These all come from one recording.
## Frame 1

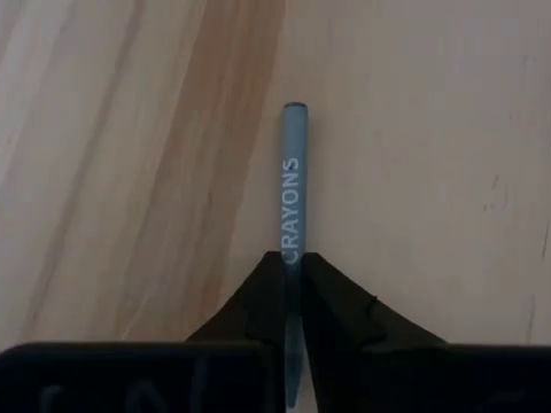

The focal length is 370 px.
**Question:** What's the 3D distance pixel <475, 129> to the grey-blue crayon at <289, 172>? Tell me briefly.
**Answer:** Somewhere around 0.06 meters.

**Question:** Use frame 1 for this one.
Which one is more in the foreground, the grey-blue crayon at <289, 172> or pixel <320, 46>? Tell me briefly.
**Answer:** Should be the grey-blue crayon at <289, 172>.

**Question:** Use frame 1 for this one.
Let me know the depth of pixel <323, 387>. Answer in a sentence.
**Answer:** That's 0.08 meters.

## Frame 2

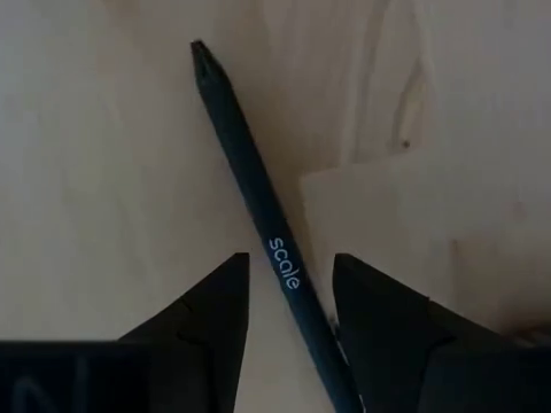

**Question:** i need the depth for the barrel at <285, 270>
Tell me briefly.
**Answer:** Somewhere near 0.12 meters.

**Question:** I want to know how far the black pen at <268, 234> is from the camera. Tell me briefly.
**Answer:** 0.12 meters, roughly.

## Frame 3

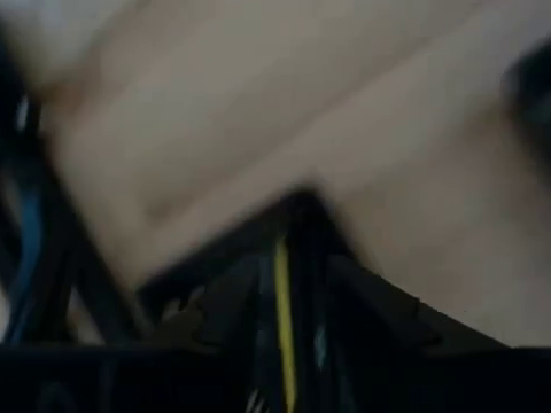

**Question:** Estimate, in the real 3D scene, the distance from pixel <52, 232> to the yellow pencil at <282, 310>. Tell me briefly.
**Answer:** Around 0.15 meters, point to point.

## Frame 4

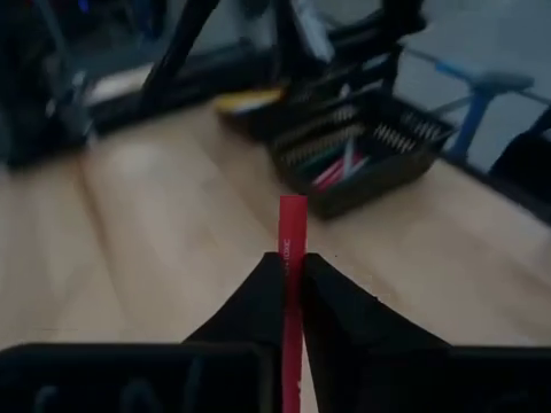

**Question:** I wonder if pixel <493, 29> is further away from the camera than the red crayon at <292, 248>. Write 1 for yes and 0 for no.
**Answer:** 1

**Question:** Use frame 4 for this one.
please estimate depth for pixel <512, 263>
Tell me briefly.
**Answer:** Estimated at 0.29 meters.

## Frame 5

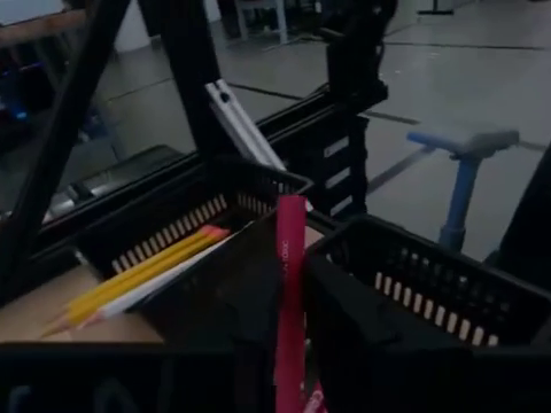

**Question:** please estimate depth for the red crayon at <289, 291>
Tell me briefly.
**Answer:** Roughly 0.10 meters.

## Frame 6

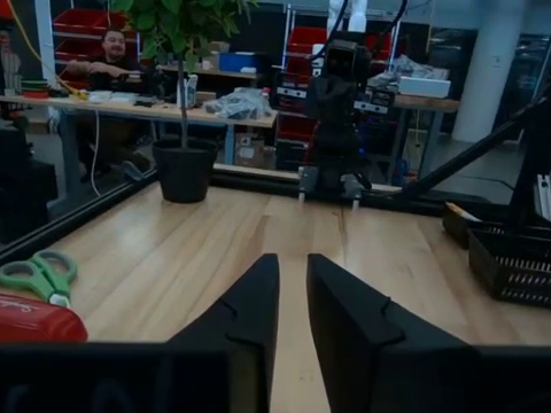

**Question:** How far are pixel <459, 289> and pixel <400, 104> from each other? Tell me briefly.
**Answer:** Approximately 1.96 meters.

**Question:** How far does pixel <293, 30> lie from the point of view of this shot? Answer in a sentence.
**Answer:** I'd estimate 3.82 meters.

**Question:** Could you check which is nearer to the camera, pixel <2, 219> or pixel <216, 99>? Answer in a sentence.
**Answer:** Pixel <2, 219> is in front.

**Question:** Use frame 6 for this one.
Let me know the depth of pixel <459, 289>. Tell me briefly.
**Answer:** 0.48 meters.

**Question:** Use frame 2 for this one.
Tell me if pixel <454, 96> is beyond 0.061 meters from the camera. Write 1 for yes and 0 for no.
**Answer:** 1

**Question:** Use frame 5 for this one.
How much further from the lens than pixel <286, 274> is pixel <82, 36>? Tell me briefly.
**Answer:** Estimated 0.19 meters.

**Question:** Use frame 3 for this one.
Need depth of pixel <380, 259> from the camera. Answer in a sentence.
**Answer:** That's 0.22 meters.

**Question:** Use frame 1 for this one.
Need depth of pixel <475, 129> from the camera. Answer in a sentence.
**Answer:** The depth is 0.11 meters.

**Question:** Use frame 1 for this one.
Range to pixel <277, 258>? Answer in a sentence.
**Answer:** It's roughly 0.10 meters from the lens.

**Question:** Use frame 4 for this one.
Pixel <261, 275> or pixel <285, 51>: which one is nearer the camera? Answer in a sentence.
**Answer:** That's pixel <261, 275>.

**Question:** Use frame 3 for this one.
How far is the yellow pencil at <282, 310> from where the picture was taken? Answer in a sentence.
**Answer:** The yellow pencil at <282, 310> sits about 0.23 meters away.

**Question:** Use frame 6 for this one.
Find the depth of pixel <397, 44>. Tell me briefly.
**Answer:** About 3.94 meters.

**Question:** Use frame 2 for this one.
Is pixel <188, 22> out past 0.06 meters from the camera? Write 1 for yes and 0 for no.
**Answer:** 1

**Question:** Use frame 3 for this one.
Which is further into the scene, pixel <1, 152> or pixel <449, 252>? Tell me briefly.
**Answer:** Pixel <1, 152>.

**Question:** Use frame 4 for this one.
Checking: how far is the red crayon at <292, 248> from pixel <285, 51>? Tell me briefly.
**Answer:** About 0.49 meters, straight-line.

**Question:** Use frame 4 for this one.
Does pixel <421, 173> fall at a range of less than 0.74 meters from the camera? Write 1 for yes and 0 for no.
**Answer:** 1

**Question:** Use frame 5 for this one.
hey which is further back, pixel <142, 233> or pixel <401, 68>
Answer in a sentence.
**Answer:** Pixel <401, 68> is the more distant one.

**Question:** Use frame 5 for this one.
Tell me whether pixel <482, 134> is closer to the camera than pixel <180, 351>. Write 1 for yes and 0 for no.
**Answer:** 0

